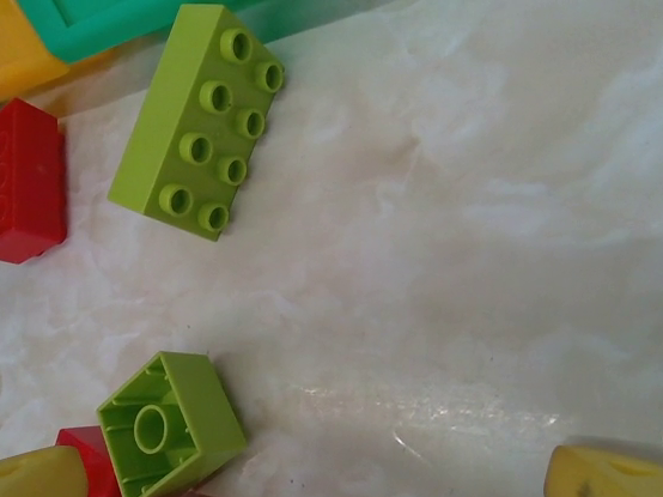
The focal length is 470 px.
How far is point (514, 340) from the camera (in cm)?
10.8
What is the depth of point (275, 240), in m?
0.147
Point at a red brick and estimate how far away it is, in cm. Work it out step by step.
Pixel: (18, 180)
Edge pixels: (19, 263), (24, 102)
Size in the image = sqrt((24 - 19)^2 + (263 - 102)^2) = 161 px
Physical size: about 7.0 cm
Depth = focal length * physical size / size in the image = 470 * 7.0 / 161 = 20.4 cm
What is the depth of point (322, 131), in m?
0.145
